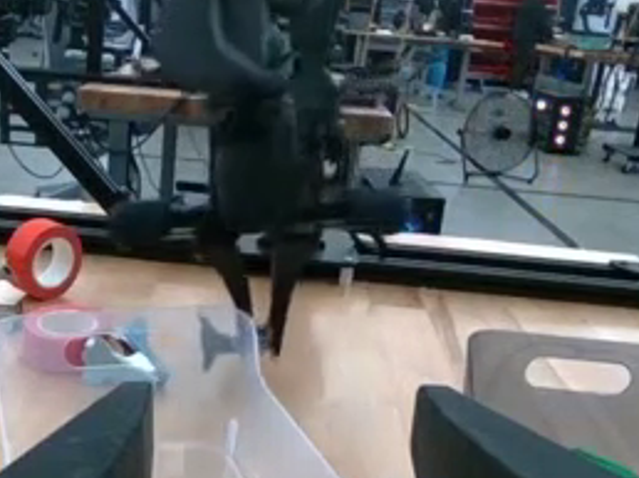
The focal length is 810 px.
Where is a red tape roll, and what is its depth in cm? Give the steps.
Position in the image: (48, 246)
Edges: (28, 296), (55, 224)
Span in the image = sqrt((55 - 28)^2 + (296 - 224)^2) = 77 px
Physical span: about 6.1 cm
Distance from the camera = focal length * physical span / span in the image = 810 * 6.1 / 77 = 64.2 cm
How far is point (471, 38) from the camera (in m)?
4.457
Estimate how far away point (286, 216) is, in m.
0.479
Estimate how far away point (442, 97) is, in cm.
460.0
